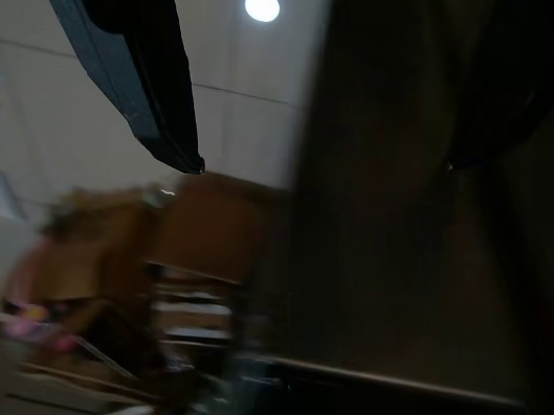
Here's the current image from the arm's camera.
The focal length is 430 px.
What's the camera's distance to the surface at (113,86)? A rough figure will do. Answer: 0.08 m.
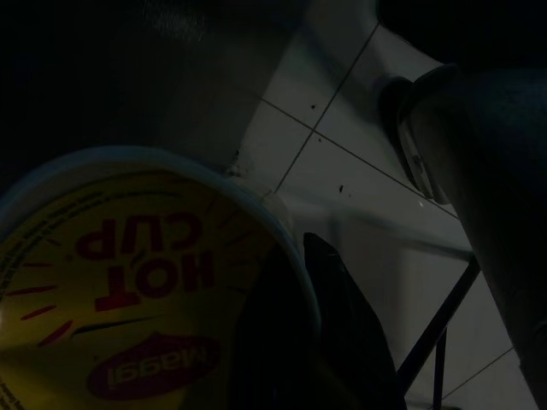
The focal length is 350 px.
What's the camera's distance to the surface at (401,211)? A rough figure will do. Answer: 0.67 m.
